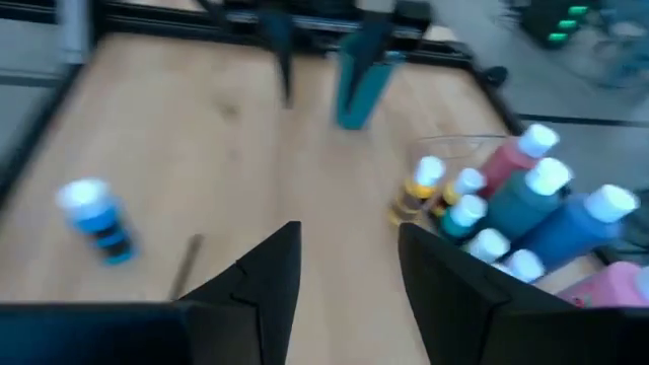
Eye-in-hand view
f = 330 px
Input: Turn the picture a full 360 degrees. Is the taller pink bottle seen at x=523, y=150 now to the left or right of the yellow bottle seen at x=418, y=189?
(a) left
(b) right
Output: b
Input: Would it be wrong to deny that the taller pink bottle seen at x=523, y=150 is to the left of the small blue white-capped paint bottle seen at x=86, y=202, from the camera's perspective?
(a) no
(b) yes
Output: a
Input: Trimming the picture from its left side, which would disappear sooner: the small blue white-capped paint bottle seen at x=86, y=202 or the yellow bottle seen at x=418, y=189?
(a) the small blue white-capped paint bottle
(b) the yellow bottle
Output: a
